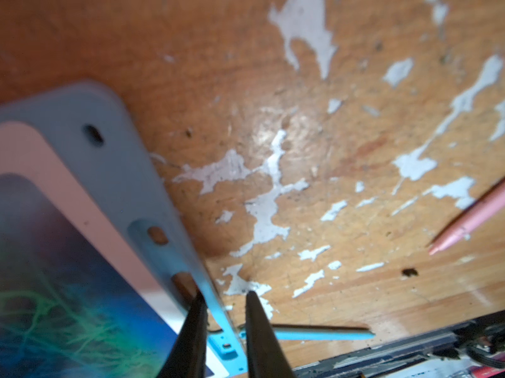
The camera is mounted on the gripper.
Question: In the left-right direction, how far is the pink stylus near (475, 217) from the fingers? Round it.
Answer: The sideways correction needed to align the end effector with the pink stylus near (475, 217) is 0.11 metres right.

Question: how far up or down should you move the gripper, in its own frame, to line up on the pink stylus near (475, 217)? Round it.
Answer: The gripper's vertical error to the pink stylus near (475, 217), expressed in its own frame, is 0.04 metres up.

